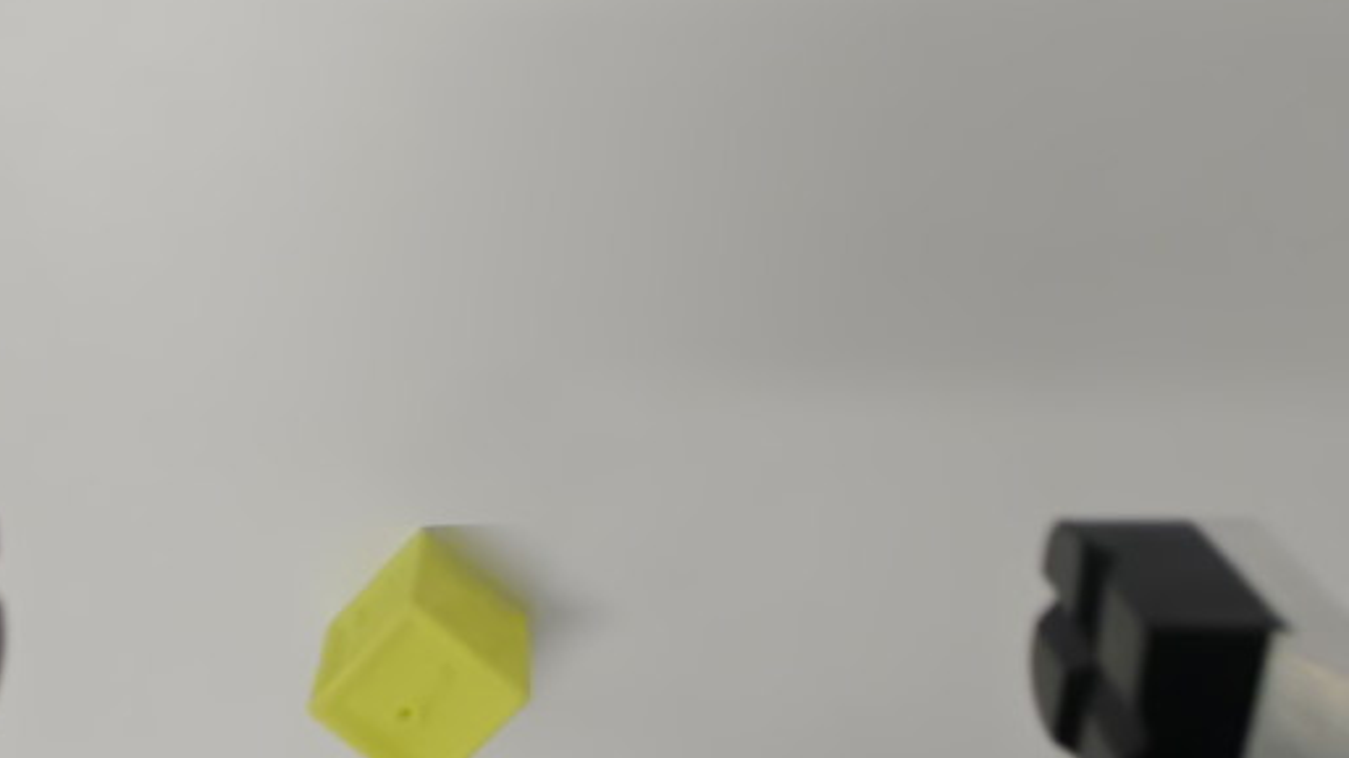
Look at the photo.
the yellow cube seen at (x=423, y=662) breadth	0.084 m
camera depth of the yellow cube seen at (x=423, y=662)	0.451 m
